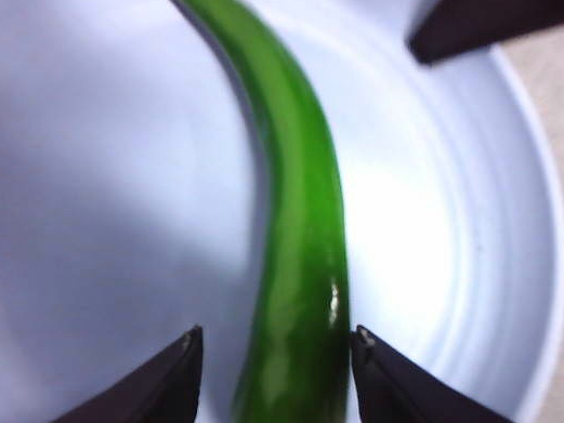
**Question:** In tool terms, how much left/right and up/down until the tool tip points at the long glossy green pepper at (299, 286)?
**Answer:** 0.7 cm to the right / 0.1 cm up

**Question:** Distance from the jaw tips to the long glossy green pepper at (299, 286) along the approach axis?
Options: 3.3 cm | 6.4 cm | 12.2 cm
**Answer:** 3.3 cm

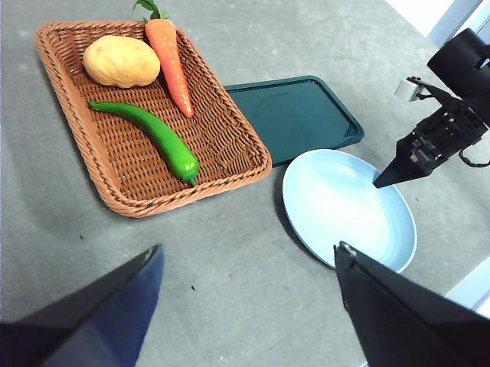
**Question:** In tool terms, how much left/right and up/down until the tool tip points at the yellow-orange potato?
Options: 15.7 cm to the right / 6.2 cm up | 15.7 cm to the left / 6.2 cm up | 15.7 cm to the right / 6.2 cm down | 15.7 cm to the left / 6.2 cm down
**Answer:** 15.7 cm to the left / 6.2 cm up

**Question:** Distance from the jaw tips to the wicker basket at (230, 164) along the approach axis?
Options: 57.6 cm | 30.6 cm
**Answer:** 30.6 cm

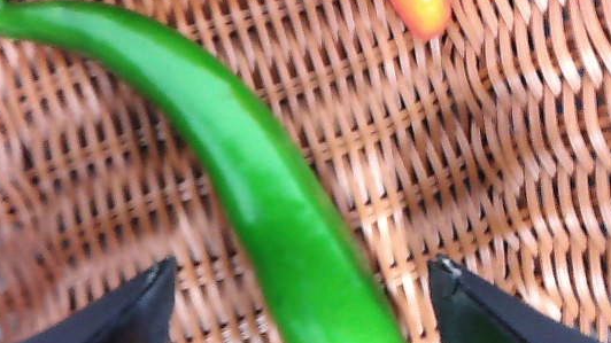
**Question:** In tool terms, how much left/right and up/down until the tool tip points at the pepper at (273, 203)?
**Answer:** 0.7 cm to the left / 1.8 cm up

